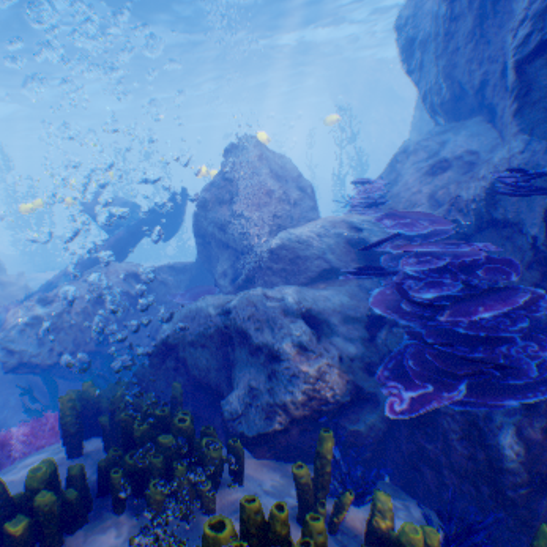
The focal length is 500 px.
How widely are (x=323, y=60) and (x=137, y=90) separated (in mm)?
15323

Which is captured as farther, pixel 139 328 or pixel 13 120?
pixel 13 120

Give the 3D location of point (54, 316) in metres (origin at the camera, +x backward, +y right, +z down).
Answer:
(-9.35, -4.15, 0.78)

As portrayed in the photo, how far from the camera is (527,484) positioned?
4.48 meters

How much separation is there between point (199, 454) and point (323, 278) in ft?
13.4

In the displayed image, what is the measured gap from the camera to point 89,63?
29781mm

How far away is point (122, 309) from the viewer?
1069 centimetres

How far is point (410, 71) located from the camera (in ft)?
38.3

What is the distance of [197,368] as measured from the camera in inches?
241

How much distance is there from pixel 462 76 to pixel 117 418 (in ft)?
27.5

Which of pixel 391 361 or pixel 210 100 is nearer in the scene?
pixel 391 361

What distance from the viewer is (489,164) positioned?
720 cm

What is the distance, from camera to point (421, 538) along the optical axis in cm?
343

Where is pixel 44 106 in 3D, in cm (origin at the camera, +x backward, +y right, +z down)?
(-4083, -1974, -1439)

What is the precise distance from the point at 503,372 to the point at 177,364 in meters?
3.62

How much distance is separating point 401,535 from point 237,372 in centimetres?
261

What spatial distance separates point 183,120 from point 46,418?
58693mm

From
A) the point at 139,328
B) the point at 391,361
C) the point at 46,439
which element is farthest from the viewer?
the point at 139,328

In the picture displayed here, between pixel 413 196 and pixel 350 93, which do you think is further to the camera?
pixel 350 93

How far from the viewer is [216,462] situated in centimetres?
421

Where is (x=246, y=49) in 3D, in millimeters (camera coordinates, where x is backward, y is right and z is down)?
(-31802, -1820, -14775)

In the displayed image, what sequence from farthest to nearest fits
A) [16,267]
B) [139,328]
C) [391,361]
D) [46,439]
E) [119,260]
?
[16,267] > [119,260] > [139,328] > [46,439] > [391,361]

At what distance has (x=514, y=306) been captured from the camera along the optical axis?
4.45m
